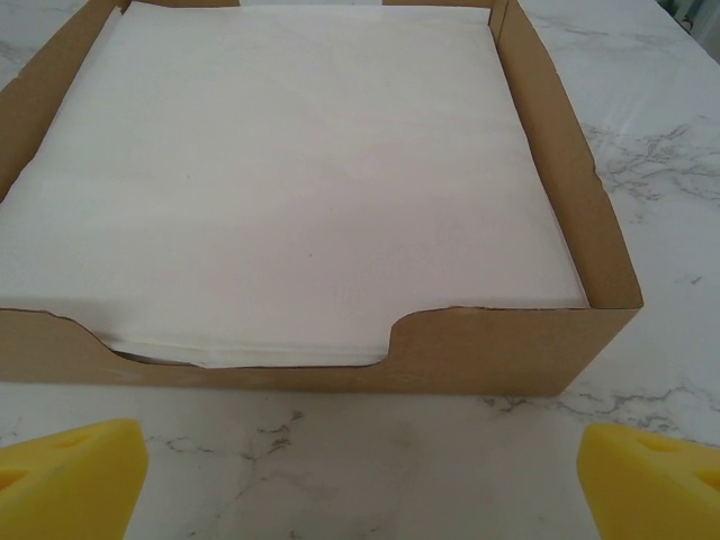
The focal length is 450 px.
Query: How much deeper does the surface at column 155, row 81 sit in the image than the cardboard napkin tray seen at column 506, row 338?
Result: Around 72 millimeters, I think.
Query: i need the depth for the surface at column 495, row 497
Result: Depth: 136 millimeters.
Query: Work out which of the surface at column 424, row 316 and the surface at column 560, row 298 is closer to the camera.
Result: That's the surface at column 424, row 316.
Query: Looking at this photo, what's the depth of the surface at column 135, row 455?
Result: Maybe 91 millimeters.
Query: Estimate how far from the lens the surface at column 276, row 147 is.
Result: Somewhere near 169 millimeters.
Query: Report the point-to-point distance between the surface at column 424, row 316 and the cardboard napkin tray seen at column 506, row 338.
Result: roughly 26 millimeters
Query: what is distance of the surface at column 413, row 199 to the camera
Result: 154 millimeters, roughly.
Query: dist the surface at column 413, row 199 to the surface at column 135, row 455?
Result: My estimate is 111 millimeters.
